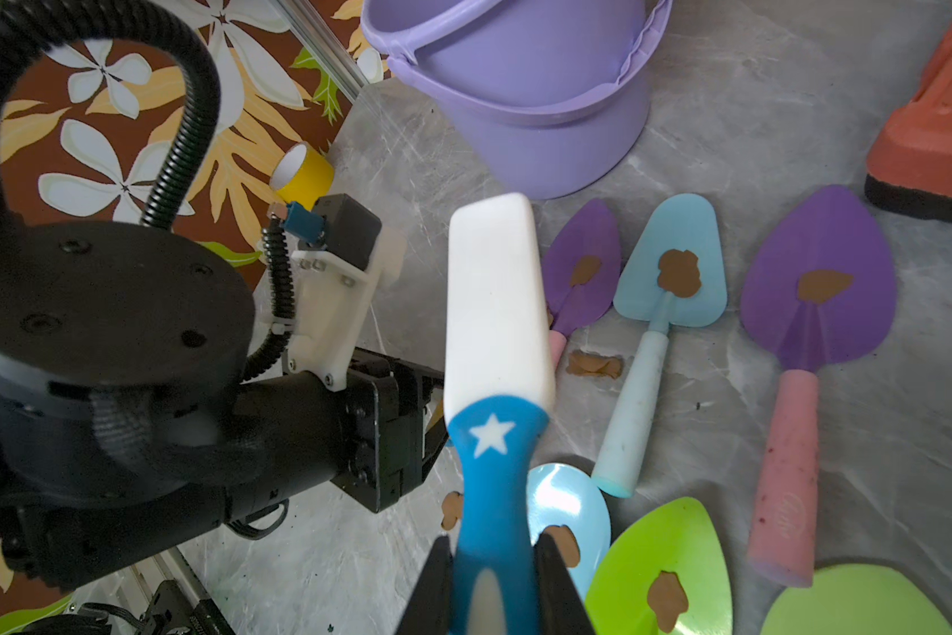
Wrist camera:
Tell me the distance from the viewpoint to the clean green hand trowel at (658, 602).
a) 9.7 centimetres
b) 46.8 centimetres
c) 21.3 centimetres
c
What would a ruler say the pink handle at (783, 524) is, lengthwise?
a) 10.2 centimetres
b) 6.6 centimetres
a
